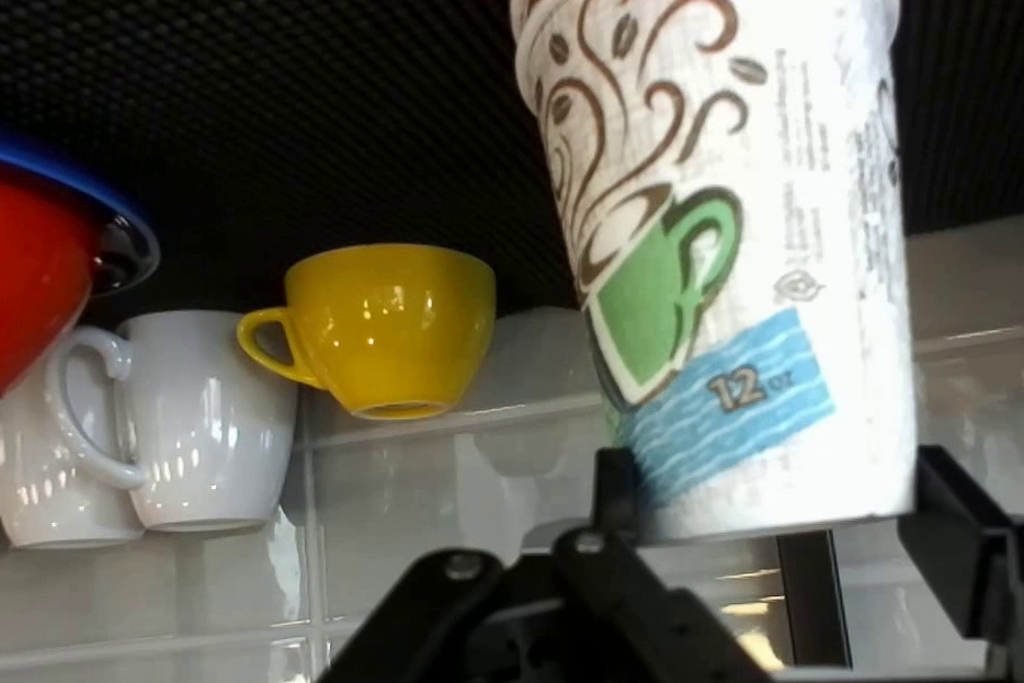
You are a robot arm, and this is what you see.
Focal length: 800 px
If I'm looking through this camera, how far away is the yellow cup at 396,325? The camera is 335 millimetres from the yellow cup at 396,325.
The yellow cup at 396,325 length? Roughly 115 millimetres.
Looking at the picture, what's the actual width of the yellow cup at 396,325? Just about 75 millimetres.
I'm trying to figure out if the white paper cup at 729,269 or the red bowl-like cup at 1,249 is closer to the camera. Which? the white paper cup
